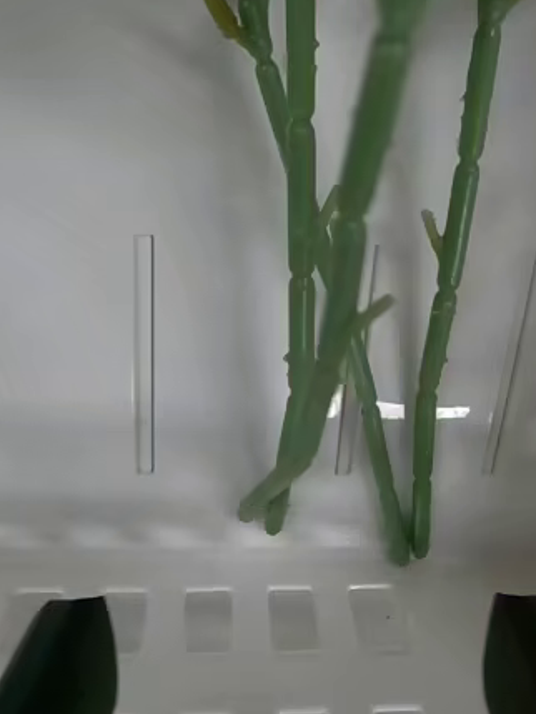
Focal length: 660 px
sensor-to-spot at <155, 363> distance	186 millimeters.
the spot at <468, 140> to the spot at <42, 265> dist	116 millimeters.
the spot at <155, 363> distance from the spot at <22, 623>	85 millimeters.
Euclidean the spot at <278, 44>–the spot at <9, 651>	177 millimeters.
